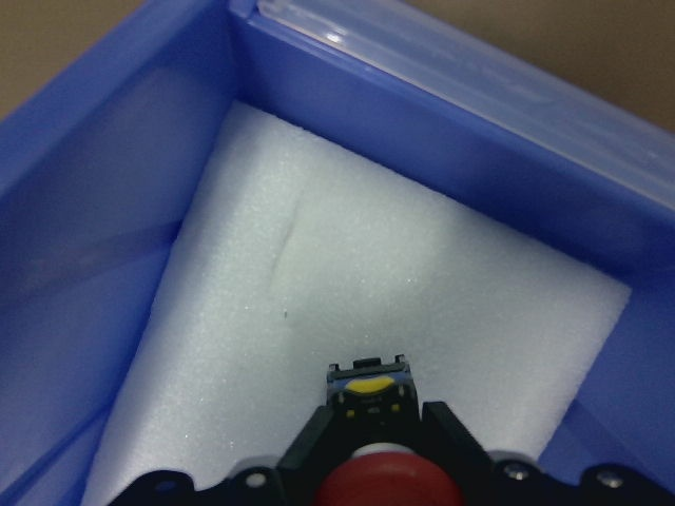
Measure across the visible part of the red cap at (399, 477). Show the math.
Real size ~ 2.8 cm
Edge pixels: (328, 477), (448, 477)
Size in the image = 448 - 328 = 120 px
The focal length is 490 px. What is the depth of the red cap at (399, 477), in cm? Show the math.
Distance = focal length * real size / size in the image = 490 * 2.8 / 120 = 11.4 cm
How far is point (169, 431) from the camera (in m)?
0.199
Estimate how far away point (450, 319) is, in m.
0.194
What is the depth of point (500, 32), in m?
0.205
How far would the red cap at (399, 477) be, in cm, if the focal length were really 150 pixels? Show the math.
Distance = focal length * real size / size in the image = 150 * 2.8 / 120 = 3.5 cm
